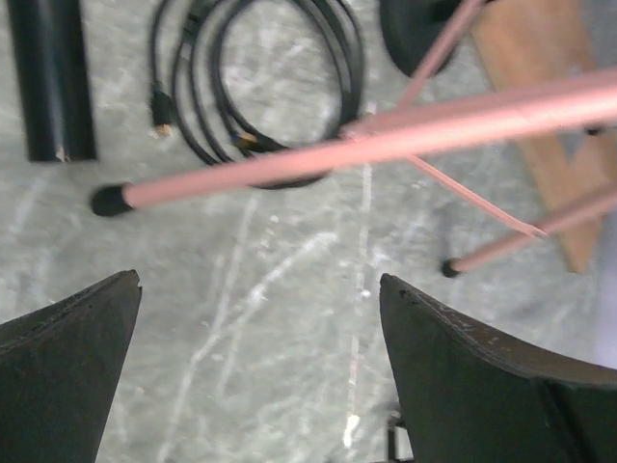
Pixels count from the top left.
<question>What depth does the camera see the spot at pixel (392, 433) at? I need it in centimeters.</question>
<answer>43.4cm.</answer>
<question>distance camera the spot at pixel (306, 264)
I need it in centimeters.</question>
<answer>35.2cm.</answer>
<question>Tell me the distance from the camera to the spot at pixel (76, 19). I need it in centimeters.</question>
<answer>21.2cm.</answer>
<question>For this image, determine the depth of the spot at pixel (30, 228). I need it in centimeters.</question>
<answer>22.4cm.</answer>
<question>Checking: how far is the spot at pixel (123, 393) from my camera right now? I need it in centimeters.</question>
<answer>26.5cm.</answer>
